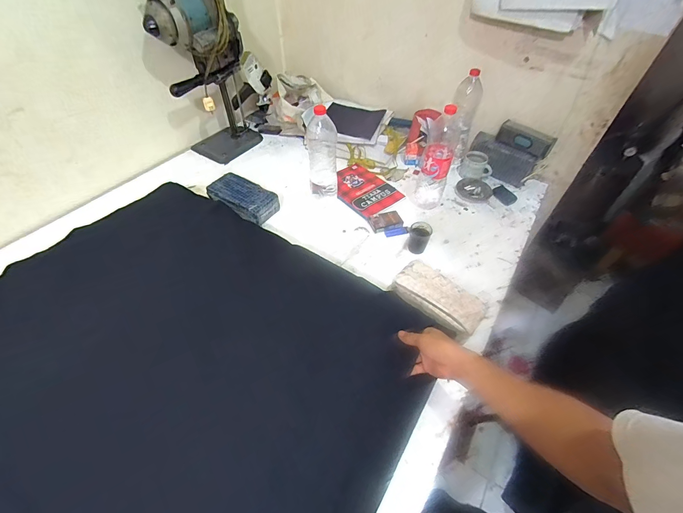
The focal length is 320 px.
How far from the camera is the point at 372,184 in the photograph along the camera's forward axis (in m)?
1.147

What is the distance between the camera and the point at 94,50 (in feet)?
2.971

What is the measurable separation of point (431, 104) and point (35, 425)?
1.400 metres

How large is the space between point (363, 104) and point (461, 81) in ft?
1.506

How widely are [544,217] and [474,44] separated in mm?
696

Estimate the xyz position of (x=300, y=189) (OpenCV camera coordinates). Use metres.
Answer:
(-0.141, -0.233, 1.123)

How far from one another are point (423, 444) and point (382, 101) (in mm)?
1262

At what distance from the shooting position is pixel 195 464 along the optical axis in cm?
50.8

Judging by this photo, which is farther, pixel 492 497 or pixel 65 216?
pixel 492 497

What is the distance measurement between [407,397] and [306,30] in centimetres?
144.7

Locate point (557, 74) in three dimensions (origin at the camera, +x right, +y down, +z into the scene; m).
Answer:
(0.674, -0.569, 1.010)

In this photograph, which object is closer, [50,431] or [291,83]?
[50,431]

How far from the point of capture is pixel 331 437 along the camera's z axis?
53.7cm

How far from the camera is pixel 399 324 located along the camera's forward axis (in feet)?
2.212

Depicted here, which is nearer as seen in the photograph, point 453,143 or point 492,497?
point 453,143

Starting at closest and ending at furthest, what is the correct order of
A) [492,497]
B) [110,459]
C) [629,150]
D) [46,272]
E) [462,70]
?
1. [110,459]
2. [46,272]
3. [462,70]
4. [492,497]
5. [629,150]

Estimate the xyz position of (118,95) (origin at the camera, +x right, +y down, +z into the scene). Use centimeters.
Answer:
(-69.0, -49.7, 100.0)

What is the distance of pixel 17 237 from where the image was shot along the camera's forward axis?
0.939 meters

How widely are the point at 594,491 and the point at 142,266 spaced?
0.966 m

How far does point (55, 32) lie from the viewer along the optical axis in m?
0.824

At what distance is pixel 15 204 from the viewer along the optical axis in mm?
906

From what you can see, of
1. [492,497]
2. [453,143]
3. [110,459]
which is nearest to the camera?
[110,459]

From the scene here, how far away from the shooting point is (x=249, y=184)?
1051mm
